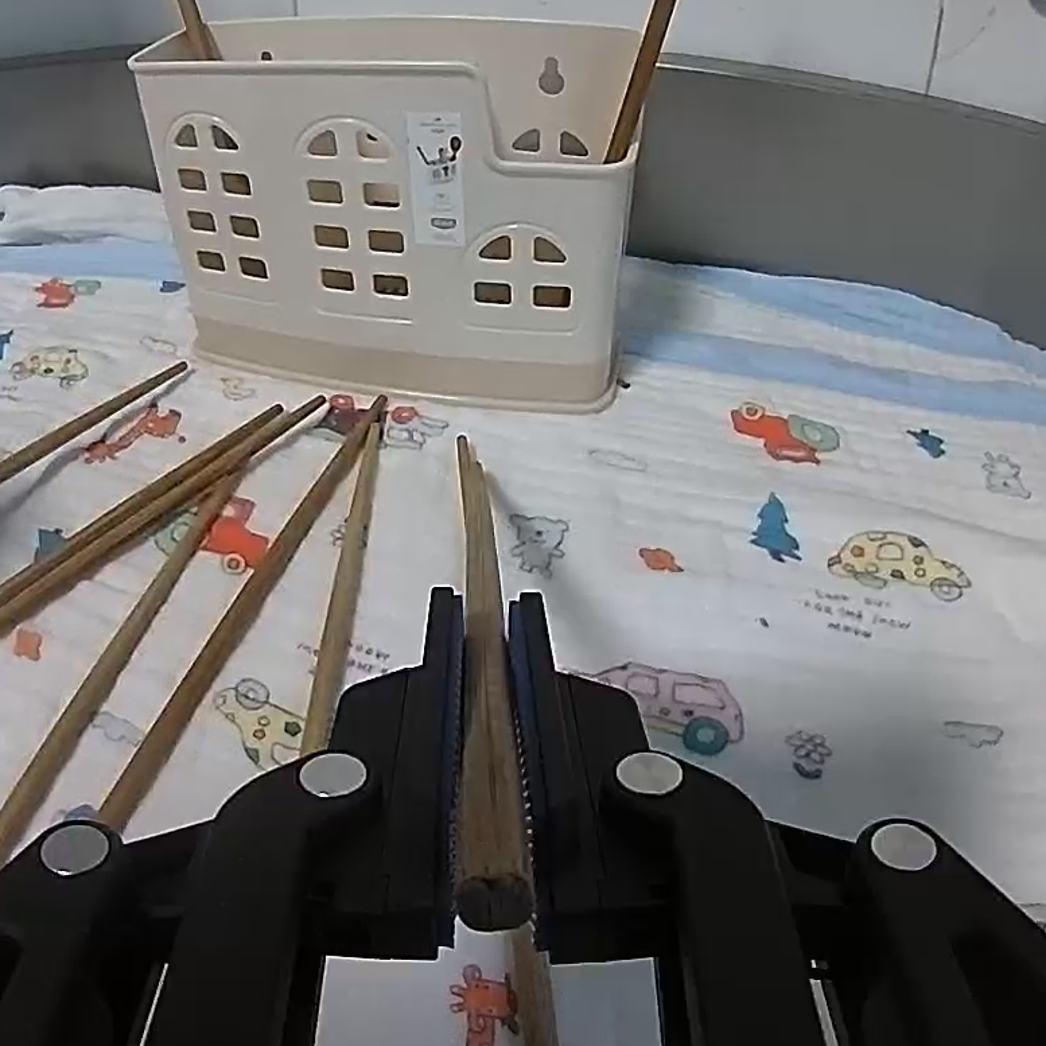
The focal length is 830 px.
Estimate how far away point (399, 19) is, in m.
0.310
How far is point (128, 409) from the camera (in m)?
0.343
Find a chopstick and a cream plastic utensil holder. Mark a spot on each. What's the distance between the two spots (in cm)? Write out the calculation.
Chopstick: at (300, 523), depth ~ 28.5 cm
Cream plastic utensil holder: at (391, 199), depth ~ 29.2 cm
Difference across the image ~ 11.9 cm
Depth difference = 29.2 - 28.5 = 0.7 cm
Total distance = sqrt(difference across the image**2 + depth difference**2) = sqrt(11.9**2 + 0.7**2) = 11.9 cm
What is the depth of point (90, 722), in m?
0.225
